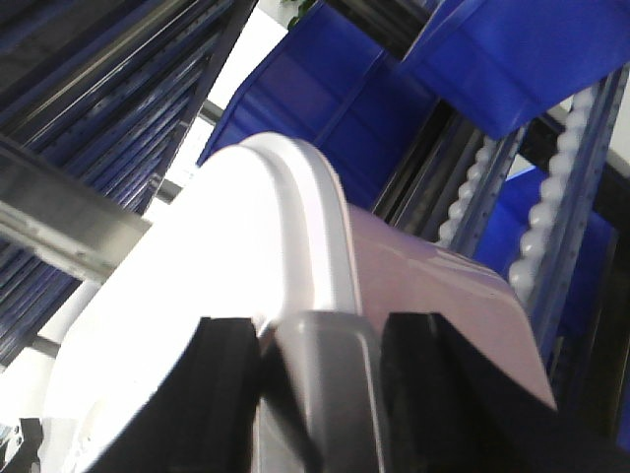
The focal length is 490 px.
Query: Tell me how much more distant the tub wall near [434, 295] is than the grey handle near [325, 384].
Options: 6.9 cm | 19.2 cm | 32.0 cm | 11.5 cm
Result: 6.9 cm
Query: The glossy white lid near [197, 295] is how far from the camera?
Options: 8.8 cm | 17.7 cm
Result: 17.7 cm
Query: Could you work out the distance between the tub wall near [434, 295] and the glossy white lid near [197, 295]?
Options: 8.4 cm | 17.9 cm
Result: 8.4 cm
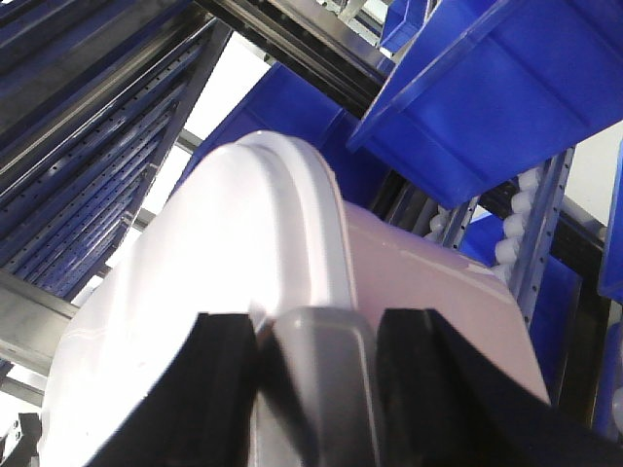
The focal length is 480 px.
Query: Tell me how much more distant the point at [386, 269] is than the grey recessed handle near [317, 374].
Options: 6.0 cm | 11.9 cm
Result: 6.0 cm
Query: The point at [206, 430] is how far from the camera?
Options: 12.7 cm | 7.3 cm
Result: 7.3 cm
Query: Could you work out the distance between the point at [136, 433] and the grey recessed handle near [317, 374]?
Options: 0.8 cm | 1.4 cm | 2.3 cm | 3.8 cm
Result: 3.8 cm
